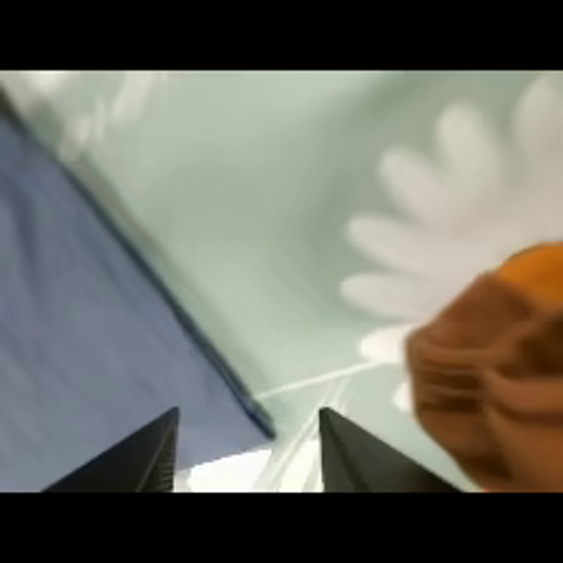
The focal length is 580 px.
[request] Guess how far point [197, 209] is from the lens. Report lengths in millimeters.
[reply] 205 millimeters.
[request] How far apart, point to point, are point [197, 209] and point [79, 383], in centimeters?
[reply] 12.3 centimeters.
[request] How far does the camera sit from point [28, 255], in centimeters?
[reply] 25.5 centimeters.
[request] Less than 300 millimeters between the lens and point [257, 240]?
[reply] Yes.
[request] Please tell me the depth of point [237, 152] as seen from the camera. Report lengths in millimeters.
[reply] 188 millimeters.
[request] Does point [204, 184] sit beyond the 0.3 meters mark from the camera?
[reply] No.
